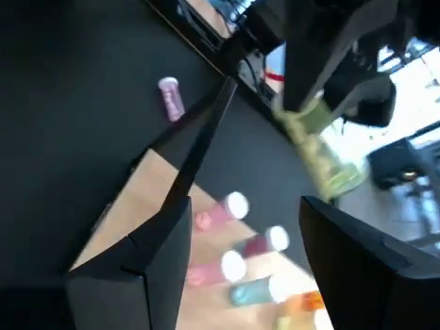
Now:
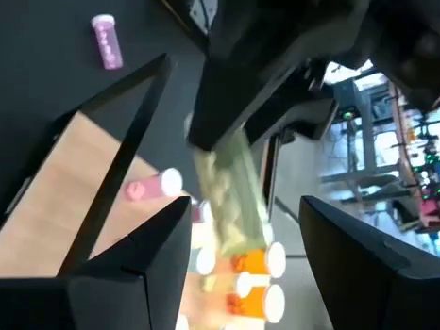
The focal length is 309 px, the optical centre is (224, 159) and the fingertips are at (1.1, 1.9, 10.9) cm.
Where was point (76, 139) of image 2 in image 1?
[148, 170]
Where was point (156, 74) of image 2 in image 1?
[215, 101]
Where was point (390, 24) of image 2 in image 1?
[424, 3]
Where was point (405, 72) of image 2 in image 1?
out of view
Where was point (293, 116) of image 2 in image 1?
[358, 95]
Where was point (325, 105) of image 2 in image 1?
[384, 83]
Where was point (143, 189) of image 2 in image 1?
[210, 218]
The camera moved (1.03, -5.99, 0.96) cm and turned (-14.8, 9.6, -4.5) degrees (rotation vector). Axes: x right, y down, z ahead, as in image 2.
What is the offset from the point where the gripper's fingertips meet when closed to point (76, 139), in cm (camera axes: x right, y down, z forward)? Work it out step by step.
In image 1: (148, 170)
Lens distortion: small
With the camera's turn undone = (148, 170) rotated by (14.8, -9.6, 4.5) degrees = (89, 78)
Shift in y = 78 - 139 = -61 px
Pixels from centre = 78 - 159 = -81 px
Depth = (focal length · move down - pixels from centre · move ahead) / shift = (309 · (-5.99) - (-81) · 0.96) / (-61) = (-1850.91 - (-77.76)) / (-61) = -1773.15 / (-61) = 29.1 cm
Right of the camera ≈ -14.0 cm
Down from the camera ≈ -2.0 cm
Offset = (right, down, depth) - fingertips = (-14.0, -2.0, 29.1) - (1.1, 1.9, 10.9) = (-15.1, -3.9, 18.2) cm
Between the fingers? no
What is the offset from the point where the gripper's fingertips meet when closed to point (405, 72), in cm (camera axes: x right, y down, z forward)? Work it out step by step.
In image 1: out of view, so can't triangulate
Estimated depth ≈ 15.6 cm
Right of the camera ≈ 9.3 cm
Down from the camera ≈ -4.5 cm
Offset = (right, down, depth) - fingertips = (9.3, -4.5, 15.6) - (1.1, 1.9, 10.9) = (8.2, -6.4, 4.7) cm
Between the fingers? no
